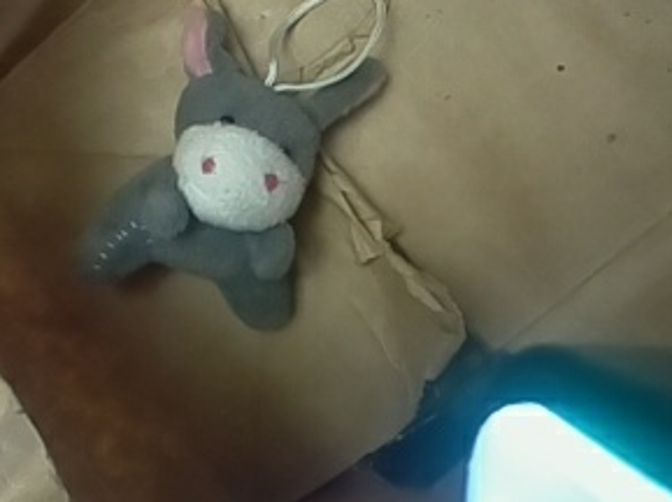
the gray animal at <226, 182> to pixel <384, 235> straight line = 52 mm
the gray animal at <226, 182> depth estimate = 181 mm
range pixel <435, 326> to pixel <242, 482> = 74 mm
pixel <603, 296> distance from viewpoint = 217 mm
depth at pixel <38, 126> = 218 mm
